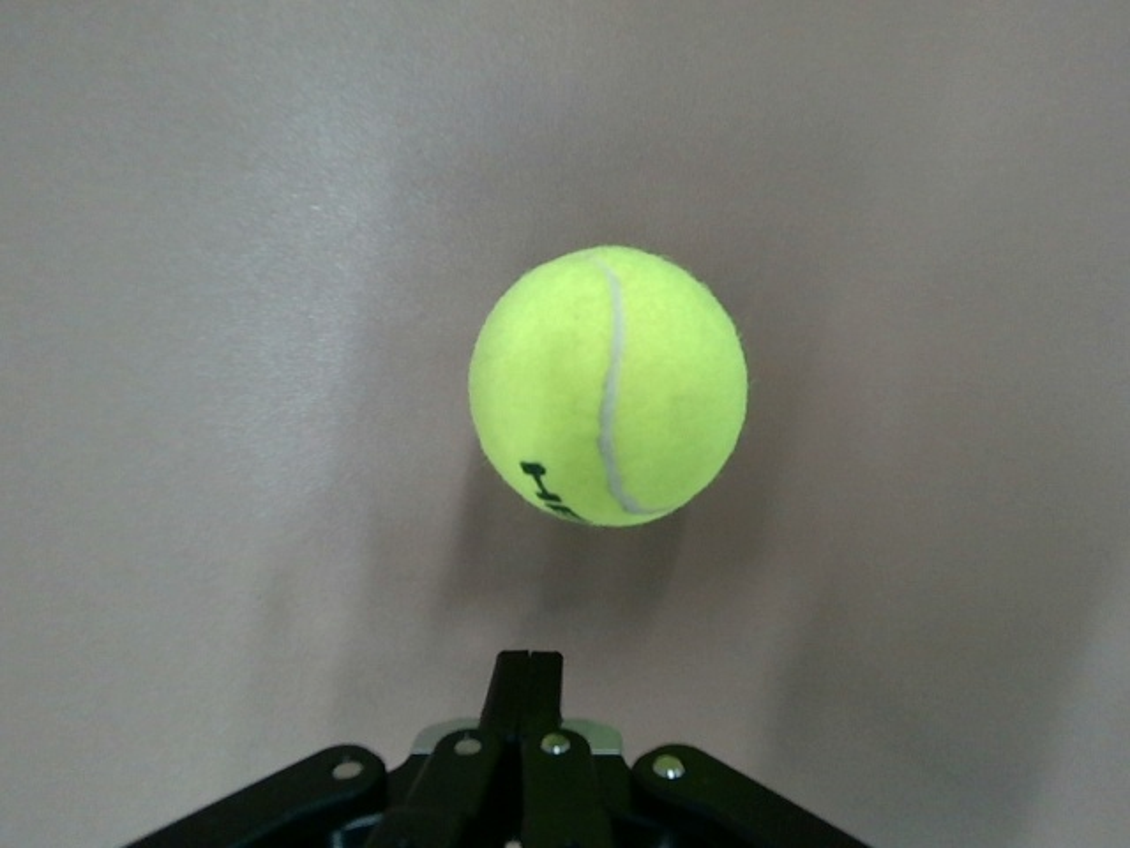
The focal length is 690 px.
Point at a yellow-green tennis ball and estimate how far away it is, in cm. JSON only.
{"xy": [610, 380], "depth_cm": 12.2}
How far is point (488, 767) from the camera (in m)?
0.112
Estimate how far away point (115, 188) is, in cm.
15.4
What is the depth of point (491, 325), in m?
0.134
